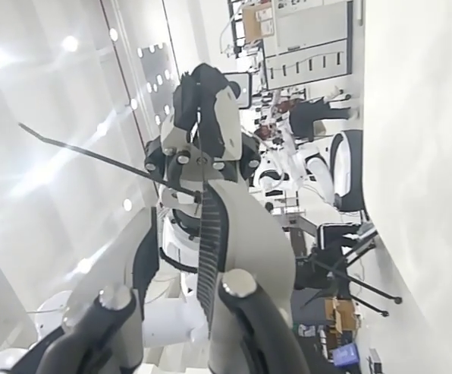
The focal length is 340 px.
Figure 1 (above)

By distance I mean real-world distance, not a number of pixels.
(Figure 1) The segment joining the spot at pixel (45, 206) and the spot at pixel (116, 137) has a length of 2.61 meters.
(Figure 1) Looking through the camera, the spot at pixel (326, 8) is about 3.28 meters away.
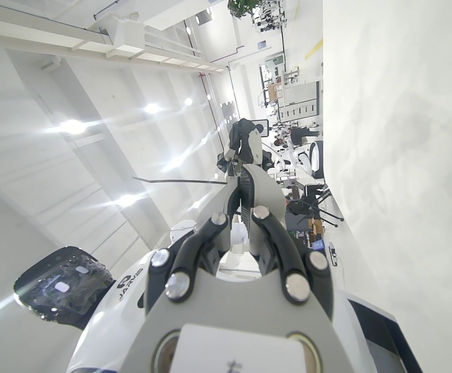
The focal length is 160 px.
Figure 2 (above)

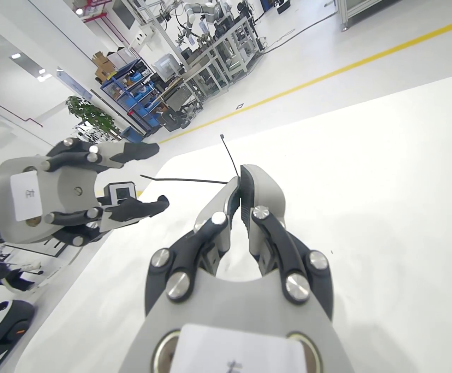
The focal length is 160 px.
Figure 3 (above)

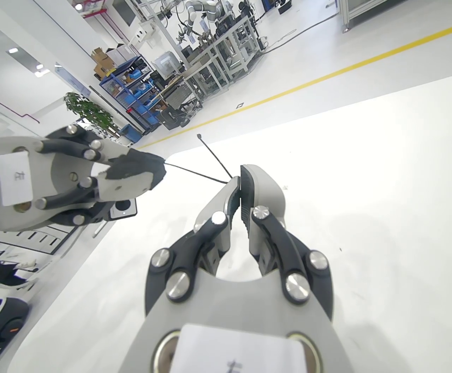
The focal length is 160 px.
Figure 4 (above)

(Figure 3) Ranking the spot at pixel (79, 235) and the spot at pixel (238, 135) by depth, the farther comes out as the spot at pixel (238, 135).
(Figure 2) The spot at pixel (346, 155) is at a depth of 0.34 meters.
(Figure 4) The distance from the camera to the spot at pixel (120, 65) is 4.07 meters.
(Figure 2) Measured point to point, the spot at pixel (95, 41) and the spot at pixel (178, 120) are 3.43 meters apart.
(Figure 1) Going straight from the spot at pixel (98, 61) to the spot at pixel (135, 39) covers 1.10 meters.
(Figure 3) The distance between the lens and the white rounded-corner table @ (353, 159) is 0.22 meters.
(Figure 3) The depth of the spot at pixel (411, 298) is 0.12 meters.
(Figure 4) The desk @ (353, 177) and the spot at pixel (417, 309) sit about 0.13 meters from each other.
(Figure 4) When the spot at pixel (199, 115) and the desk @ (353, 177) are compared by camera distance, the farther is the spot at pixel (199, 115).
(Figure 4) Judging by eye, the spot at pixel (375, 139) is 0.22 meters from the camera.
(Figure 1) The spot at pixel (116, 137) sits 8.44 meters from the camera.
